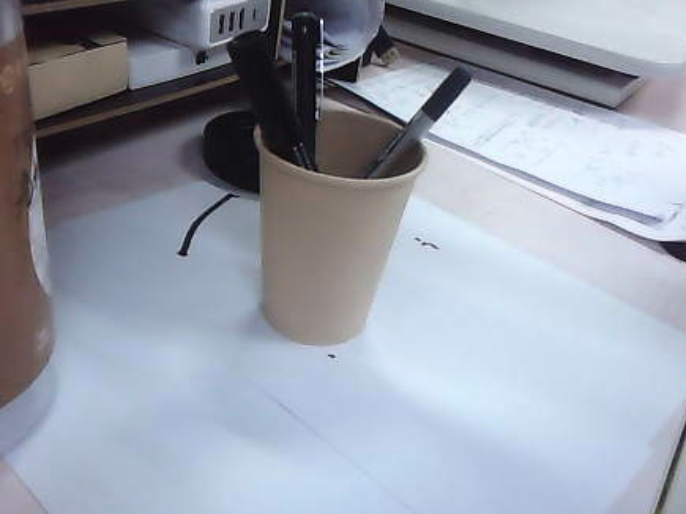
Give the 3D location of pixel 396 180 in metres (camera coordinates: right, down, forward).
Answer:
(0.021, -0.031, 0.289)

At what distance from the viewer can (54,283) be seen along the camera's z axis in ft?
1.139

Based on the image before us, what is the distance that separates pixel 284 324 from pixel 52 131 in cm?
18.2

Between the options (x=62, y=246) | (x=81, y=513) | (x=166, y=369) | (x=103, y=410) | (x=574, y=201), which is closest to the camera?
(x=81, y=513)

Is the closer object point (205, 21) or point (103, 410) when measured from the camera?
point (103, 410)

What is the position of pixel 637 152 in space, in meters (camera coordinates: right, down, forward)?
(0.245, -0.087, 0.613)

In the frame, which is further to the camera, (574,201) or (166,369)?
(574,201)

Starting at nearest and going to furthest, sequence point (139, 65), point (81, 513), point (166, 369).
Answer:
1. point (81, 513)
2. point (166, 369)
3. point (139, 65)

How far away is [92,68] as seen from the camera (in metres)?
0.421

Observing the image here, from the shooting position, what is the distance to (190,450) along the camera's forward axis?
273mm

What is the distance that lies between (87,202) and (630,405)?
0.311 m

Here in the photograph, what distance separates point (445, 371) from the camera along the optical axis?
1.106 ft

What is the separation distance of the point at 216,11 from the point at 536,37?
346 millimetres

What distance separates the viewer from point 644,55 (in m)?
0.661

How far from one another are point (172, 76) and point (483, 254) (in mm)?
239

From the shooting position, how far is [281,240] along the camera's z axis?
0.311 metres

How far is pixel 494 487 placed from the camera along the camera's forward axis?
0.281 meters

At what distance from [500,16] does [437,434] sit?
0.529 meters

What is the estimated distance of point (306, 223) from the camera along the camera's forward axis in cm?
29.9

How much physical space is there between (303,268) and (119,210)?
0.154 metres

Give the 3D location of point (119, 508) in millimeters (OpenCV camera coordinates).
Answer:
(-79, 88, 245)

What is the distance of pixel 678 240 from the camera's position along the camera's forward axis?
0.489 m

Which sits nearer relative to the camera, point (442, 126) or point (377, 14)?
point (377, 14)
